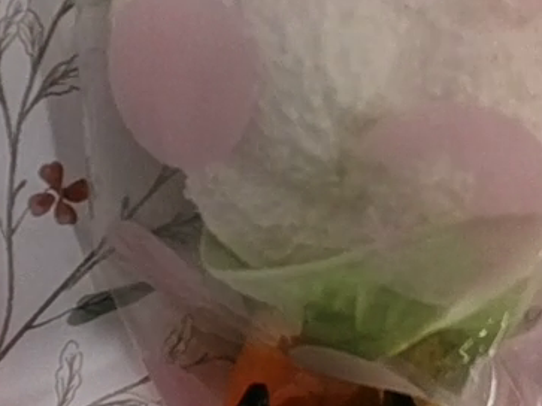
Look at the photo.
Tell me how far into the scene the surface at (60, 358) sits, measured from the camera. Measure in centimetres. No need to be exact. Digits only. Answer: 11
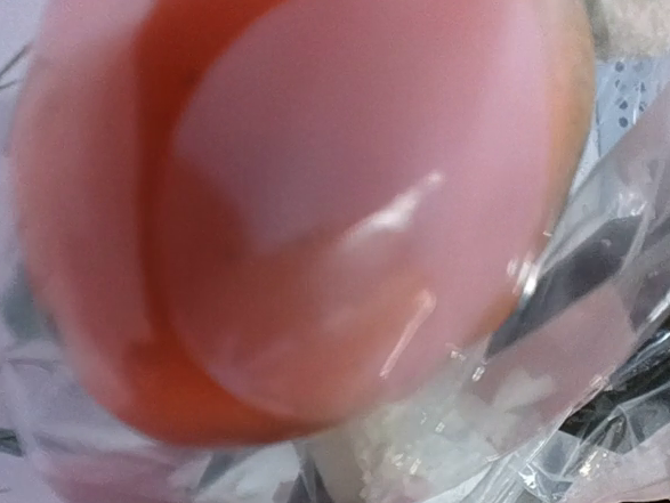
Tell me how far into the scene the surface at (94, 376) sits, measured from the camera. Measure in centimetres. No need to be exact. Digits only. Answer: 6
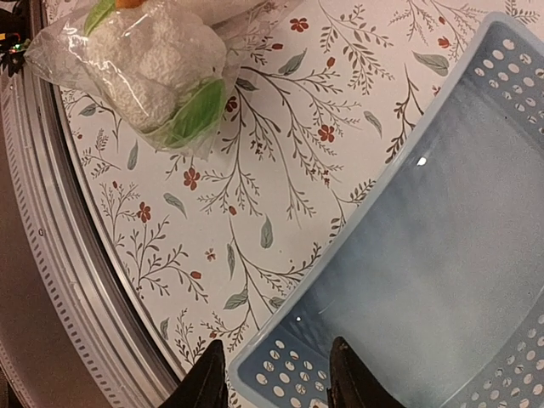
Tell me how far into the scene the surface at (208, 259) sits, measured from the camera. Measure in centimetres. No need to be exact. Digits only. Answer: 25
